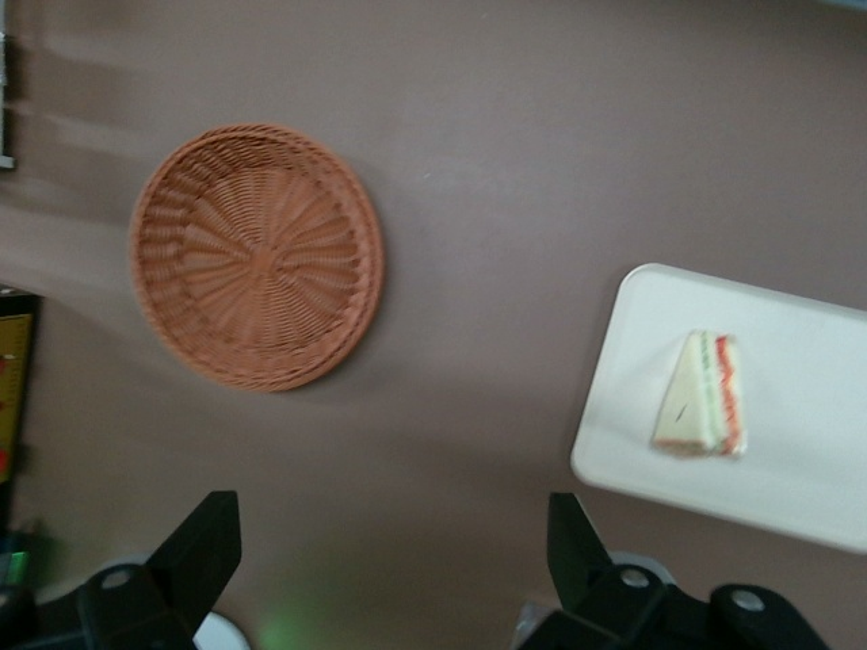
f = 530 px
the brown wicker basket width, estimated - 0.29 metres.
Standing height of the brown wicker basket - 0.06 metres.
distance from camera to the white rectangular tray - 0.60 metres.
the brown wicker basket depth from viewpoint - 0.62 metres.
